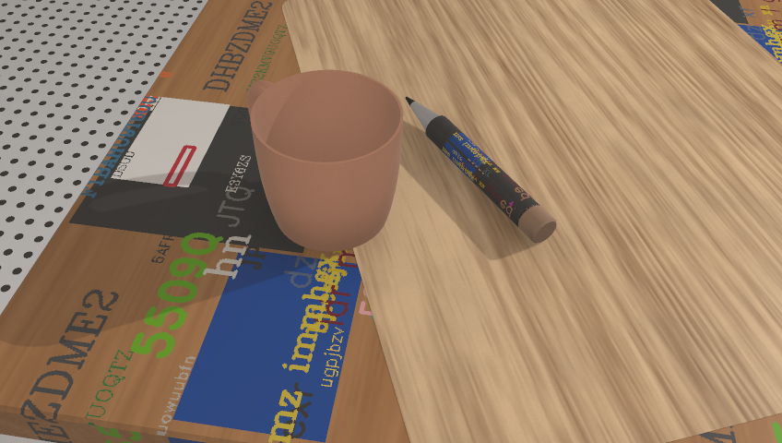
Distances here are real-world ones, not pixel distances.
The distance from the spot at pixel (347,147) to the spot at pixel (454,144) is 6.5 centimetres.
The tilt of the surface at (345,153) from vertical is 9°.
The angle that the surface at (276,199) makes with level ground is 85°.
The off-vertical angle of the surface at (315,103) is 2°.
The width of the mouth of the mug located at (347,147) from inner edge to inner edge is 7.4 centimetres.
